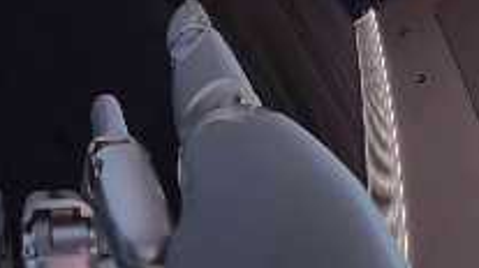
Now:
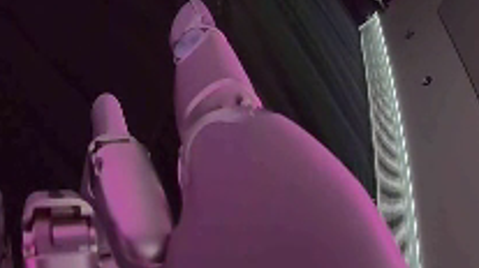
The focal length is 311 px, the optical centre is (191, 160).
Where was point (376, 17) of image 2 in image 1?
[371, 13]
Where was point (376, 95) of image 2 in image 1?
[369, 91]
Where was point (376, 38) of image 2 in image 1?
[371, 34]
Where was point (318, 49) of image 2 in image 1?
[312, 41]
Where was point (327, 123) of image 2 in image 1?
[319, 115]
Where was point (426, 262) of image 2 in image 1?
[415, 259]
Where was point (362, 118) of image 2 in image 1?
[355, 115]
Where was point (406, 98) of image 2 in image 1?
[399, 96]
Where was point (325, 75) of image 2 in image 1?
[318, 67]
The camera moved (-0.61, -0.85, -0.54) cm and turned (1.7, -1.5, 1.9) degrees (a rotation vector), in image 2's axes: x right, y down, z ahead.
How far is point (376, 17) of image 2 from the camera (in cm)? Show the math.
In image 1: (371, 13)
Lens distortion: too large to triangulate
Depth by eye ≈ 265.3 cm
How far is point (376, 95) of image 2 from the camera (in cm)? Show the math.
In image 1: (369, 91)
Lens distortion: too large to triangulate
Depth by eye ≈ 214.8 cm
